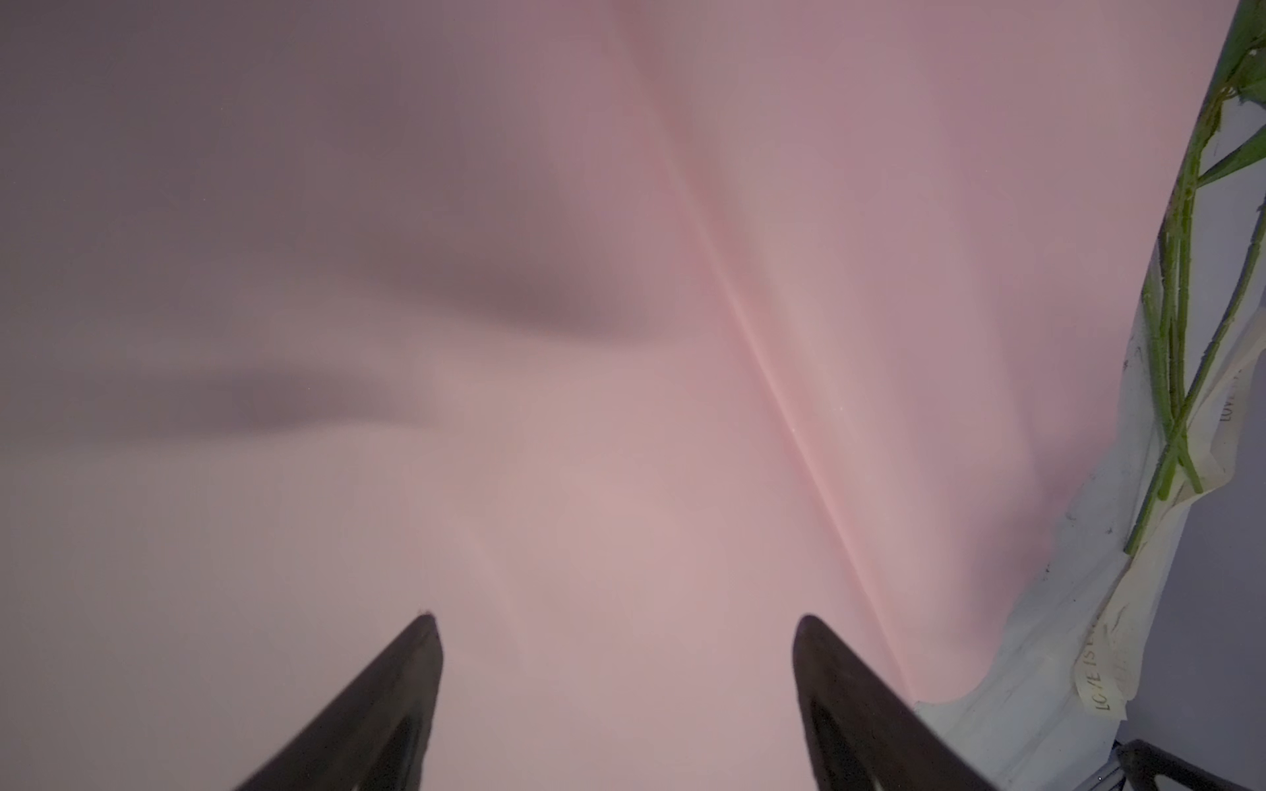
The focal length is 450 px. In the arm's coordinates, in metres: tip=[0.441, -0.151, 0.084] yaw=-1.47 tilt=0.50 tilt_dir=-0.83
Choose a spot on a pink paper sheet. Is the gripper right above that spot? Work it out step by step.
Pink paper sheet: at (608, 327)
Going straight down, the gripper lands at: (542, 515)
Offset right in the picture ≈ 0.023 m
Offset up in the picture ≈ 0.059 m
Picture right, in the arm's axes = (cos(yaw), sin(yaw)) = (cos(-1.47), sin(-1.47)) = (0.101, -0.995)
Picture up, in the arm's axes = (-sin(yaw), cos(yaw)) = (0.995, 0.101)
Move = offset right · picture right + offset up · picture up = 0.023 · (0.101, -0.995) + 0.059 · (0.995, 0.101) = (0.061, -0.017) m
New position = tip + move = (0.441, -0.151) + (0.061, -0.017) = (0.502, -0.168) m
Length of the move = √(0.061² + (-0.017)²) = 0.063 m
Lined up (within 0.02 m)? 0.063 ≥ 0.02, so no
